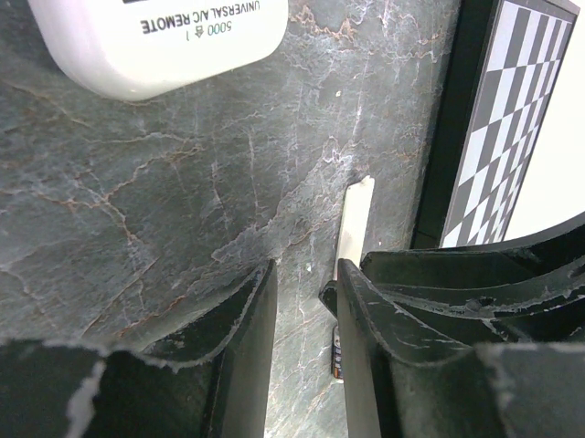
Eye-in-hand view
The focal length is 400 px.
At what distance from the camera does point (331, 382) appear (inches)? 9.8
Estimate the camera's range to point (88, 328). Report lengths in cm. 10.1
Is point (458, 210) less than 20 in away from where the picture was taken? Yes
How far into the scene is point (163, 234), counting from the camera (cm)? 10.9
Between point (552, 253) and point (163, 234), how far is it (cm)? 14.7
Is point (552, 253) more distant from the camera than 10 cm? Yes
